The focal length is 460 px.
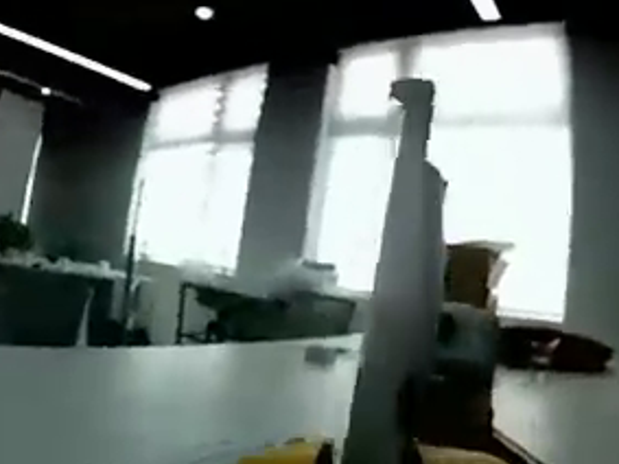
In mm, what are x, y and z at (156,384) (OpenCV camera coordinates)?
(-308, 298, 844)

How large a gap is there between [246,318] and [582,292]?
204.9 cm

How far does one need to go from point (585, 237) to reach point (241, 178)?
8.560 feet

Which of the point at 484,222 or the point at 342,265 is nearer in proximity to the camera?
the point at 484,222

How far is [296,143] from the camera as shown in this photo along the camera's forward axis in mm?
3367

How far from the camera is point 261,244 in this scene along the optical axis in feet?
11.176

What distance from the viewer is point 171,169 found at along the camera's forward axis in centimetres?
433.3

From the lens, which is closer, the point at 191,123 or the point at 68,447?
the point at 68,447

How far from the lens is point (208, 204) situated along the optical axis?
391.3cm

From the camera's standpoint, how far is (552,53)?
2.400 m

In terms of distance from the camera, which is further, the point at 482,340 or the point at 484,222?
the point at 484,222

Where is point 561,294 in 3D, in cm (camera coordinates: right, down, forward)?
(134.6, 34.2, 220.4)

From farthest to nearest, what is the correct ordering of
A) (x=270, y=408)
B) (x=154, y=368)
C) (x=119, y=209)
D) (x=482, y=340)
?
(x=119, y=209) > (x=154, y=368) > (x=270, y=408) > (x=482, y=340)

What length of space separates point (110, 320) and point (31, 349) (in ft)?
8.590

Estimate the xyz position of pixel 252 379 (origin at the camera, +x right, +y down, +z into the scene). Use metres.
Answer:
(-0.133, 0.331, 1.000)

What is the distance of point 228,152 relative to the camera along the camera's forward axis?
12.765 feet

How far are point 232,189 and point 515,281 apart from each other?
92.37 inches

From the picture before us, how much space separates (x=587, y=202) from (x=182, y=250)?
3246 millimetres

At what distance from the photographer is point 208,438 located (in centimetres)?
61.4

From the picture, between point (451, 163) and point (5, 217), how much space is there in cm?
333.1

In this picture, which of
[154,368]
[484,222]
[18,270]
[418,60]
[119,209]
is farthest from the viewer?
[119,209]

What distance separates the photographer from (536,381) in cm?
121.7

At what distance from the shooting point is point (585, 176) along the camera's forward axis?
2.203 meters
